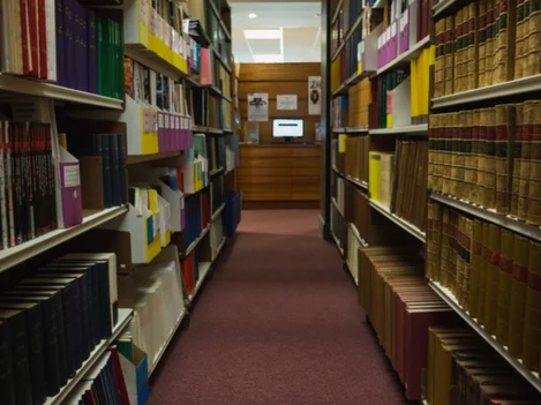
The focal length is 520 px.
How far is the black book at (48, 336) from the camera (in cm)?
130.8
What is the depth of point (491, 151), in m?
1.354
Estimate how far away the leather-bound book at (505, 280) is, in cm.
127.0
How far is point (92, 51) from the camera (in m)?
1.638
